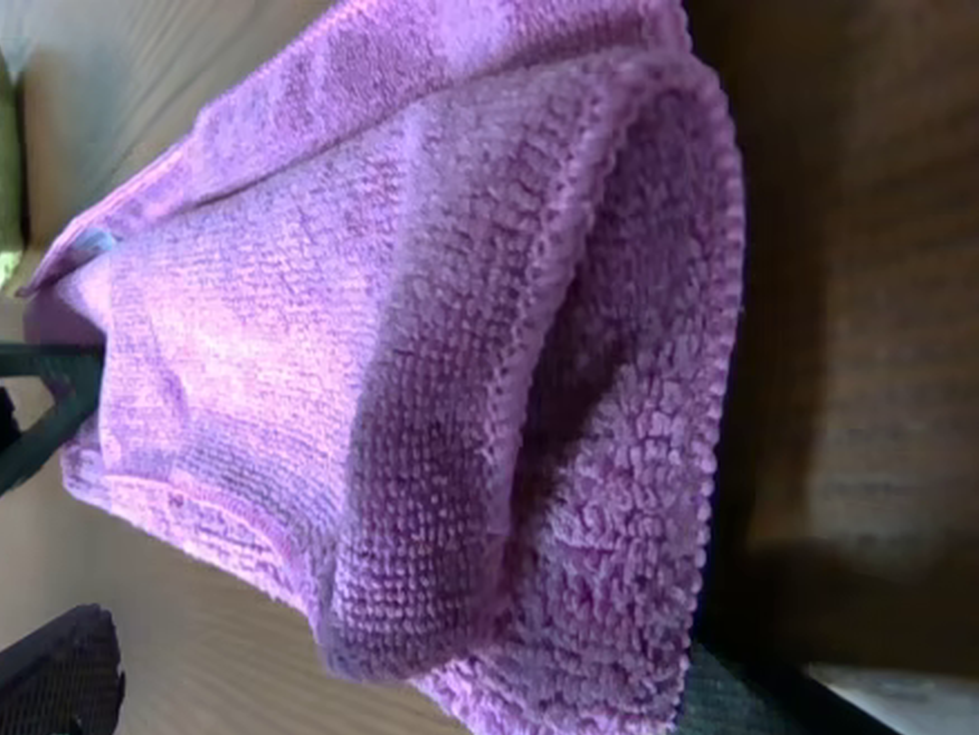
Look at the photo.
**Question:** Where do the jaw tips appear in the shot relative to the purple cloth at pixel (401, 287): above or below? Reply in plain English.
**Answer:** In the shot, the jaw tips are below the purple cloth at pixel (401, 287).

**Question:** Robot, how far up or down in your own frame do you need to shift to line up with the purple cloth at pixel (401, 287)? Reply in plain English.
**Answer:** About 4.7 centimeters up.

